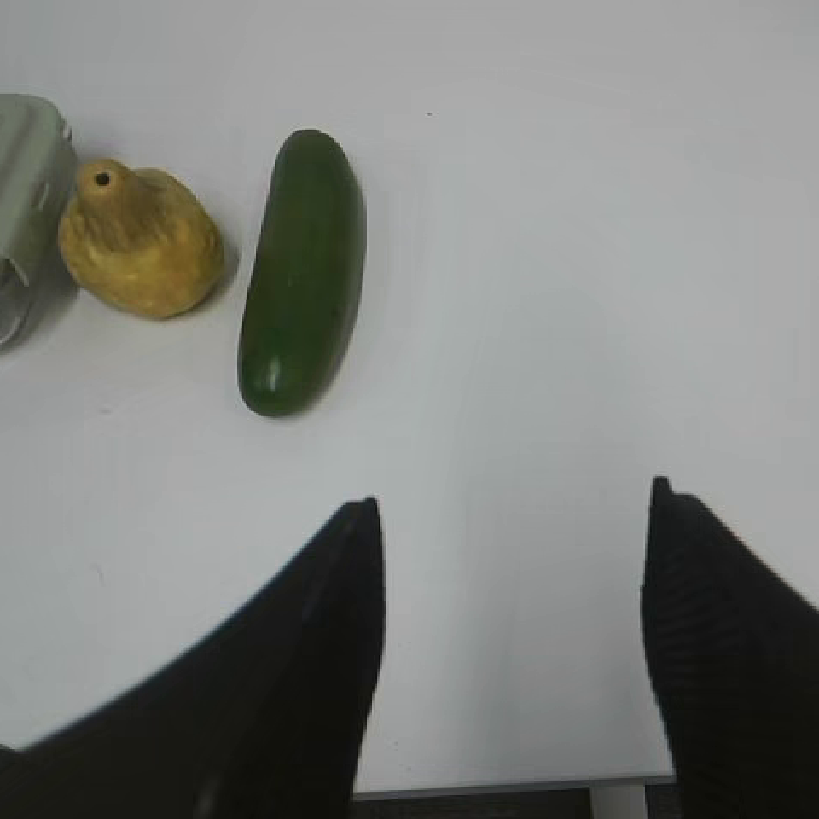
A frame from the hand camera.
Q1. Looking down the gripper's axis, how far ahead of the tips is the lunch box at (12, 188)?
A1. Around 0.301 metres forward.

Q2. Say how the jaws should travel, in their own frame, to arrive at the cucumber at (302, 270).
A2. The gripper should go 0.096 metres left, 0.045 metres down and 0.289 metres forward.

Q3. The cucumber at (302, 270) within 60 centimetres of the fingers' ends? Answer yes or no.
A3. Yes.

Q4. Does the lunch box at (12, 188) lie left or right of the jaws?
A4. The lunch box at (12, 188)? left.

